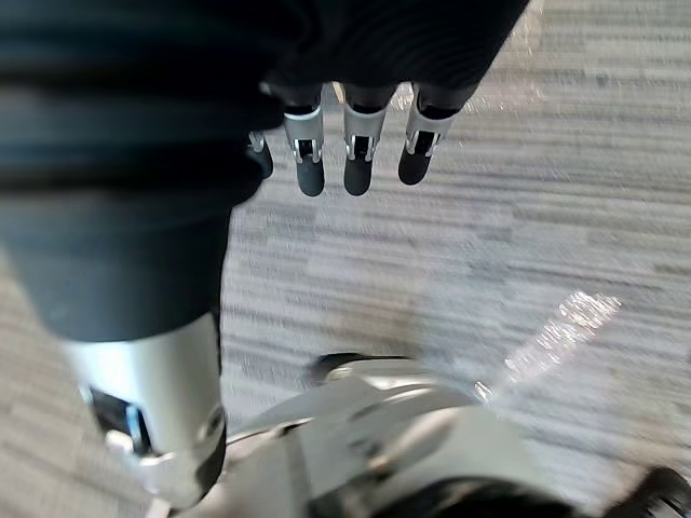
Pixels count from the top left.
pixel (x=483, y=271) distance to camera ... 56.0 centimetres
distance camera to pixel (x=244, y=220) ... 67.4 centimetres
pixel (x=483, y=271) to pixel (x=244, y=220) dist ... 46.9 centimetres
